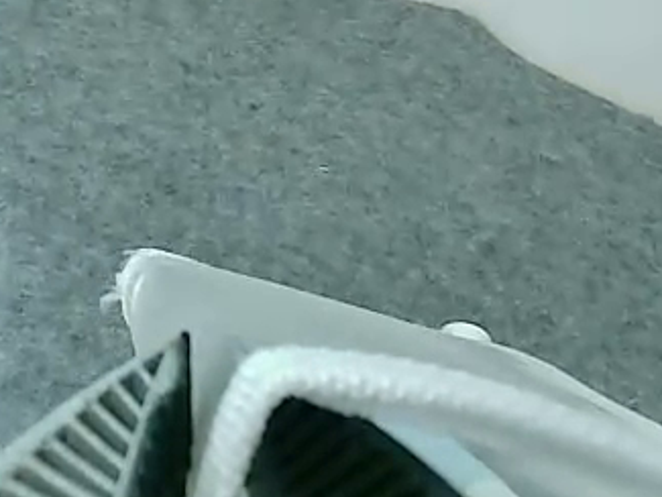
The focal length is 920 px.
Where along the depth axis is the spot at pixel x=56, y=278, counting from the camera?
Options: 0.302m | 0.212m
0.302m
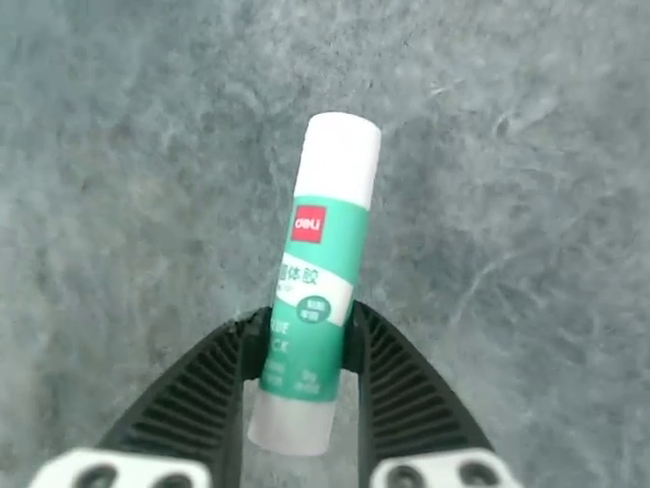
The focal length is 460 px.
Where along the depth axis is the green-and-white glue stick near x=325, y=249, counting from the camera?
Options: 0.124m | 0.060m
0.124m
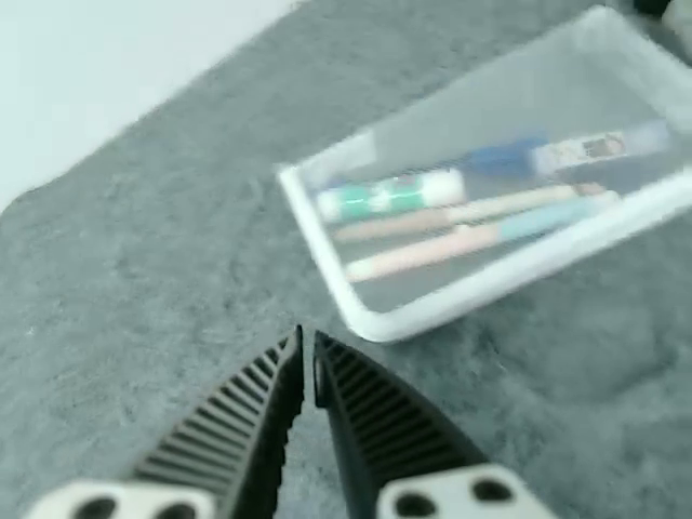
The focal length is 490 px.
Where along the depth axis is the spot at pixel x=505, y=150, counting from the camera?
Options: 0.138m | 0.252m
0.252m
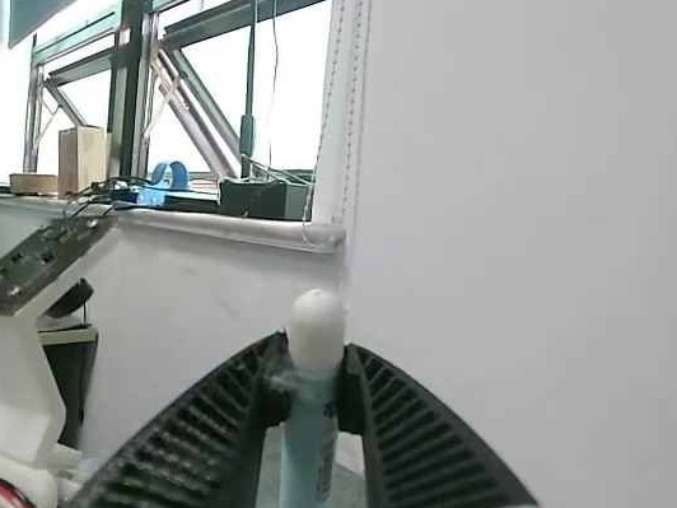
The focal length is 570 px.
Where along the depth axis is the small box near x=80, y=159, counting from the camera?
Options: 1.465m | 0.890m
1.465m
